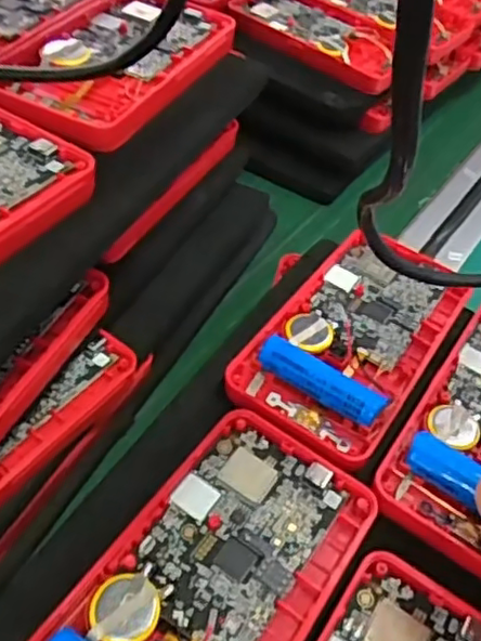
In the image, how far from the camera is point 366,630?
0.210 metres

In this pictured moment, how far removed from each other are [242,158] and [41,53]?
0.121 m

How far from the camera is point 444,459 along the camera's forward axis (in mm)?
246

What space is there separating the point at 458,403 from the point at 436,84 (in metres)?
0.269

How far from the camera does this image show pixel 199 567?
0.217 metres

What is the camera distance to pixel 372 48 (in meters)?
0.427

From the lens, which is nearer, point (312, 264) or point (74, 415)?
point (74, 415)

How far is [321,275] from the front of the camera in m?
0.305

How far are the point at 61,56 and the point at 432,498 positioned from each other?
0.227 m

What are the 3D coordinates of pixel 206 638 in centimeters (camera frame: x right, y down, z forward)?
(-0.9, 9.1, 20.5)

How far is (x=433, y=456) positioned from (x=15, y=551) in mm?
159

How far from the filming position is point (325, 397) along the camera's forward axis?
257 mm

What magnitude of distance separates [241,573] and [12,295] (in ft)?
0.363

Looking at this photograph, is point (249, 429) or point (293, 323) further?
point (293, 323)

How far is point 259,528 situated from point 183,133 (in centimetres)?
15.8

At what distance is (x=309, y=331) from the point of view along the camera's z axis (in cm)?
28.1

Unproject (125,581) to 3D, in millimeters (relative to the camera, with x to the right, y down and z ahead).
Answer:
(-34, 77, 211)

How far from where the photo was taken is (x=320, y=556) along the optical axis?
0.227m

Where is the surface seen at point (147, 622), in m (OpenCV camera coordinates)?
(-0.026, 0.086, 0.204)

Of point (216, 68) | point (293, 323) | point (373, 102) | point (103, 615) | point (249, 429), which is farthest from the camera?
point (373, 102)

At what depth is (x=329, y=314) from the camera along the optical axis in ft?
0.960

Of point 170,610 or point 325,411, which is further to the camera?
point 325,411

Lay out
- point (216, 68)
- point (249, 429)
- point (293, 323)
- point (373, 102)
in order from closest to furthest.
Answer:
1. point (249, 429)
2. point (293, 323)
3. point (216, 68)
4. point (373, 102)
